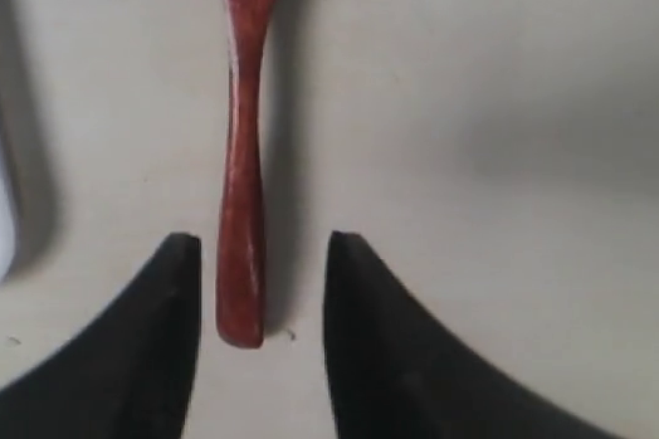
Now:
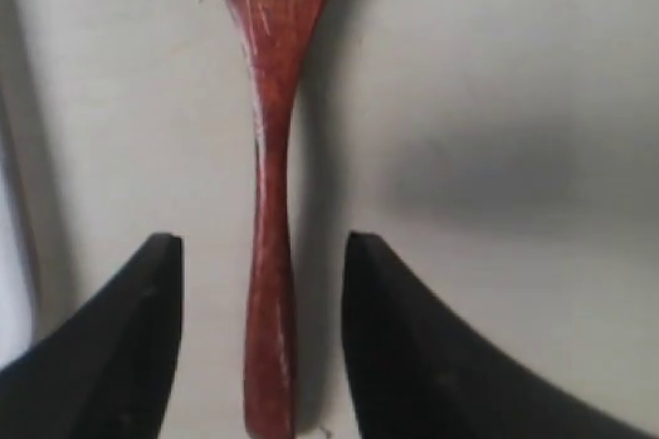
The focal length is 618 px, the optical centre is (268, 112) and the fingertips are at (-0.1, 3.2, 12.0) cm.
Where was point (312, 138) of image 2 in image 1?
[282, 68]
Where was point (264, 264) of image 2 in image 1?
[236, 182]
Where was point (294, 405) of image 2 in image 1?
[263, 311]
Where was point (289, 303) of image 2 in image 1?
[259, 217]
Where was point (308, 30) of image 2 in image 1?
out of view
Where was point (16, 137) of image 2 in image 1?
out of view
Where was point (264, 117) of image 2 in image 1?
[238, 47]
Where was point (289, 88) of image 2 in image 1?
[262, 20]
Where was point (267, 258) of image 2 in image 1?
[239, 177]
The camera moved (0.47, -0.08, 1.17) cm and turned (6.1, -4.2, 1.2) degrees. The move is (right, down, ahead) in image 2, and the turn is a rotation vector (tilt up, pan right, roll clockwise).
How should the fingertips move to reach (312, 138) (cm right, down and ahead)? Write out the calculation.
Match in image 1: (282, 68)
Lens distortion: small
Without the rotation = (282, 68) rotated by (-6.1, 4.2, -1.2) degrees = (327, 133)
Parallax in x = 327 − 312 = 15 px
Pixels from centre = 327 − 268 = 59 px
Depth = (focal length × move right − pixels from centre × move ahead) / parallax = (618 × 0.47 − 59 × 1.17) / 15 = (290.46 − 69.03) / 15 = 221.43 / 15 = 14.8 cm
Right of the camera = (x − centre x) × depth / focal length = (312 − 268) × 14.8 / 618 = 1.1 cm
Down from the camera = (y − centre y) × depth / focal length = (138 − 112) × 14.8 / 618 = 0.6 cm
From the fingertips = (right, down, depth) − fingertips = (1.1, 0.6, 14.8) − (-0.1, 3.2, 12.0) = (1.2, -2.6, 2.8) cm
Between the fingers? no
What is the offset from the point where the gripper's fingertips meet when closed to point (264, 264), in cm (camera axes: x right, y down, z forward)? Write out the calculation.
Match in image 1: (236, 182)
Lens distortion: small
Without the rotation = (236, 182) rotated by (-6.1, 4.2, -1.2) degrees = (283, 250)
Parallax in x = 283 − 264 = 19 px
Pixels from centre = 283 − 268 = 15 px
Depth = (focal length × move right − pixels from centre × move ahead) / parallax = (618 × 0.47 − 15 × 1.17) / 19 = (290.46 − 17.55) / 19 = 272.91 / 19 = 14.4 cm
Right of the camera = (x − centre x) × depth / focal length = (264 − 268) × 14.4 / 618 = -0.1 cm
Down from the camera = (y − centre y) × depth / focal length = (264 − 112) × 14.4 / 618 = 3.5 cm
From the fingertips = (right, down, depth) − fingertips = (-0.1, 3.5, 14.4) − (-0.1, 3.2, 12.0) = (0.0, 0.3, 2.4) cm
Between the fingers? no
